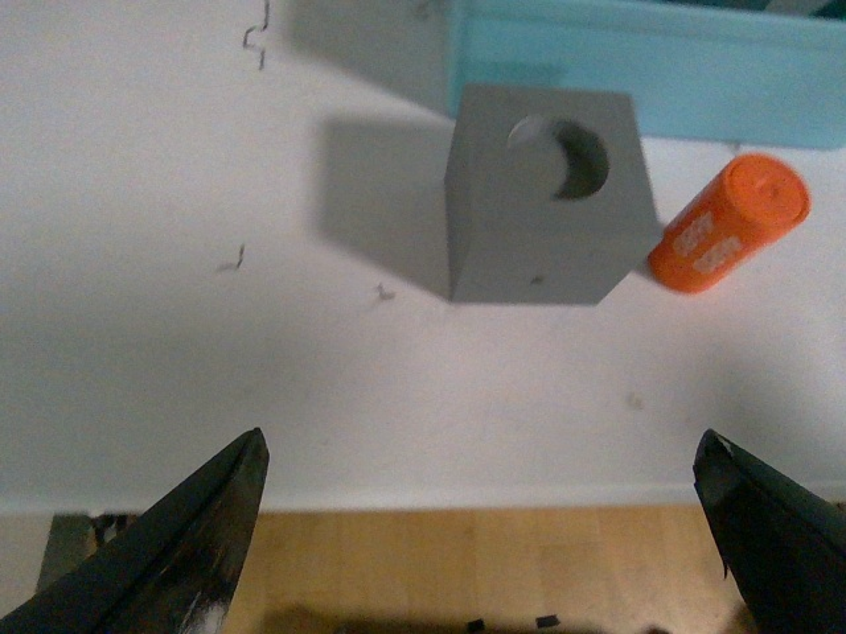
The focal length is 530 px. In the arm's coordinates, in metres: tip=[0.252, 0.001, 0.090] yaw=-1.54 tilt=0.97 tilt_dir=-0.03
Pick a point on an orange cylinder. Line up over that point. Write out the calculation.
Orange cylinder: pixel (756, 198)
Going straight down, the gripper lands at: (369, 558)
Gap right in the picture ≈ 0.167 m
Gap up in the picture ≈ 0.147 m
Picture right, in the arm's axes = (cos(yaw), sin(yaw)) = (cos(-1.54), sin(-1.54)) = (0.031, -1.000)
Picture up, in the arm's axes = (-sin(yaw), cos(yaw)) = (1.000, 0.031)
Move = gap right · picture right + gap up · picture up = 0.167 · (0.031, -1.000) + 0.147 · (1.000, 0.031) = (0.152, -0.162) m
New position = tip + move = (0.252, 0.001) + (0.152, -0.162) = (0.404, -0.161) m
Length of the move = √(0.152² + (-0.162)²) = 0.222 m
Lined up before the move (within 0.02 m)? 0.222 ≥ 0.02, so no
